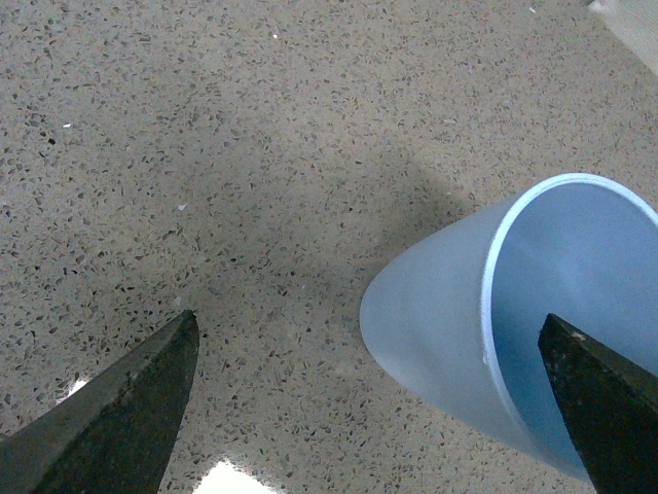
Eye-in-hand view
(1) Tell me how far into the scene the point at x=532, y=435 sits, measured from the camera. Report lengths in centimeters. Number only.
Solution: 8.9
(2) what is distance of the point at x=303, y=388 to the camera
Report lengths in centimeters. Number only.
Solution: 17.9
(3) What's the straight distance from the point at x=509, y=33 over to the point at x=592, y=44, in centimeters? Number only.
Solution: 7.6
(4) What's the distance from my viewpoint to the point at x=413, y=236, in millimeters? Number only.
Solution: 211
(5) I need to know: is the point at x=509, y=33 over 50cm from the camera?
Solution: no
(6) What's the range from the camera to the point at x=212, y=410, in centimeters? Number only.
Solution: 16.5
